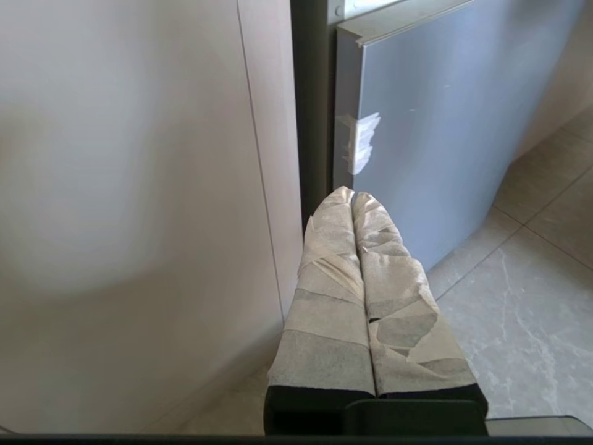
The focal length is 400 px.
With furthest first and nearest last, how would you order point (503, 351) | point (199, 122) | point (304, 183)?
point (503, 351) → point (304, 183) → point (199, 122)

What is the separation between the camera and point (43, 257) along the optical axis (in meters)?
0.432

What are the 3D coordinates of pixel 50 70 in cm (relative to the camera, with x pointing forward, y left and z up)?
(33.5, 19.7, 12.3)

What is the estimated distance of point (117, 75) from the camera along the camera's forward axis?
370mm

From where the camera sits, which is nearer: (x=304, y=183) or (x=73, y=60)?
(x=73, y=60)

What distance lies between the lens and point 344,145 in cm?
55.4

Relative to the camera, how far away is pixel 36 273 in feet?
1.438

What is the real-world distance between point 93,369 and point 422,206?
0.635 metres

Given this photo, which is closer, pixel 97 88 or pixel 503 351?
pixel 97 88

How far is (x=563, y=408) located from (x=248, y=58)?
3.310 ft

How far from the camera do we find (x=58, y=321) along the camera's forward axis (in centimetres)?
49.7

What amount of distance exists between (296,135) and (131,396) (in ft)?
1.711

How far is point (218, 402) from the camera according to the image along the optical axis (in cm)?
93.3

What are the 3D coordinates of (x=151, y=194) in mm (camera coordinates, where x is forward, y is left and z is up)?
(472, 167, 32)

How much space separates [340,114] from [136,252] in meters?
0.311

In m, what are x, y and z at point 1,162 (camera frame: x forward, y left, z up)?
(0.354, 0.250, 0.051)

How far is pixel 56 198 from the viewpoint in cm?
40.3

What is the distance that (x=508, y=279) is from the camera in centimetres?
112.4

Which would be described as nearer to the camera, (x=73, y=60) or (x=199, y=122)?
(x=73, y=60)

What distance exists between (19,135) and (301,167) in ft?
1.307

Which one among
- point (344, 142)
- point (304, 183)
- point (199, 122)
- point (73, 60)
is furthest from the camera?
point (304, 183)

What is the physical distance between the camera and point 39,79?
33.3 cm

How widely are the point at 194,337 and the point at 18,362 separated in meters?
0.265
